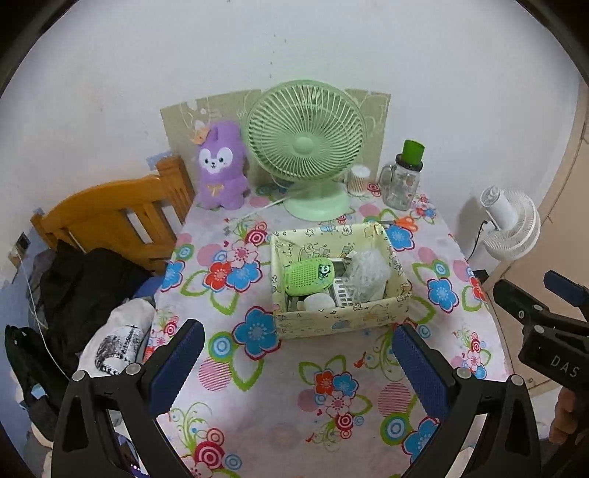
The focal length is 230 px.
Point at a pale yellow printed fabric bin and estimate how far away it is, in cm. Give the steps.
Location: (289, 246)
Edge pixels: (334, 227), (345, 331)
Apparent size = sqrt((345 - 334)^2 + (331 - 227)^2) = 105 px
Physical size ≈ 17.4 cm
Distance from the camera = focal length * physical size / apparent size = 230 * 17.4 / 105 = 38.1 cm
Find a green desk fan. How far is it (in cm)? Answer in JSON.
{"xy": [305, 130], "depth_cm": 32.4}
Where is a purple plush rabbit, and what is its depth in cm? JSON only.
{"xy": [224, 185], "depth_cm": 51.8}
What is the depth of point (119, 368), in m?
0.38
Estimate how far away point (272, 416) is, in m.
0.28
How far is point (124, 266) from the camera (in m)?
0.73
